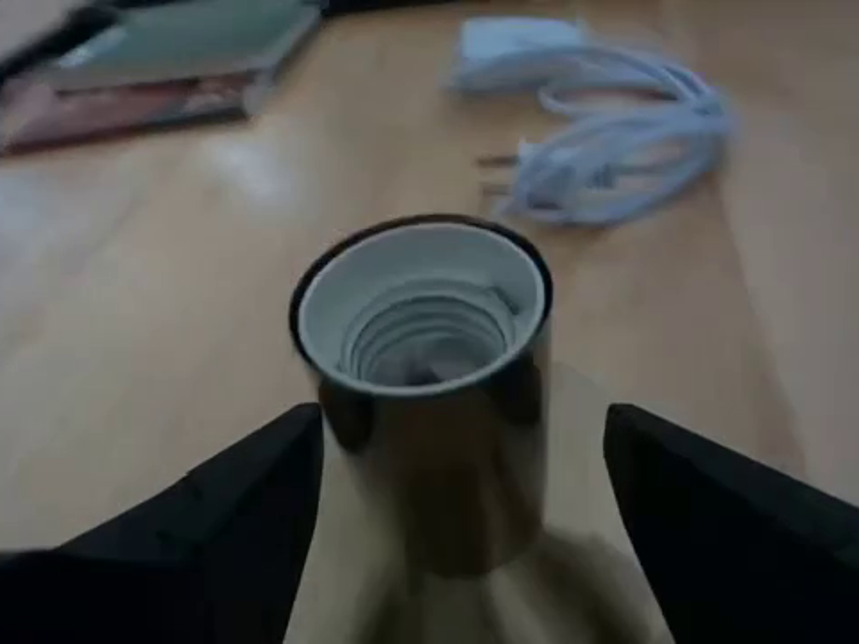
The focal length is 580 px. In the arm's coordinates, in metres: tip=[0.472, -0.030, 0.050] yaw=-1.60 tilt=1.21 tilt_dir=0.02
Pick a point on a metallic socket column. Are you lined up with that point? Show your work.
Metallic socket column: pixel (423, 301)
Spot straight below the gripper: (475, 557)
Offset right in the image ~ -0.006 m
Offset up in the image ~ 0.022 m
Image right, in the arm's axes = (cos(yaw), sin(yaw)) = (cos(-1.60), sin(-1.60)) = (-0.029, -1.000)
Image up, in the arm's axes = (-sin(yaw), cos(yaw)) = (1.000, -0.029)
Move = offset right * image right + offset up * image up = -0.006 * (-0.029, -1.000) + 0.022 * (1.000, -0.029) = (0.022, 0.005) m
Goal = tip + move = (0.472, -0.030) + (0.022, 0.005) = (0.494, -0.025) m
Length of the move = sqrt(0.022**2 + 0.005**2) = 0.023 m
Lined up (within 0.02 m)? 0.023 >= 0.02, so no
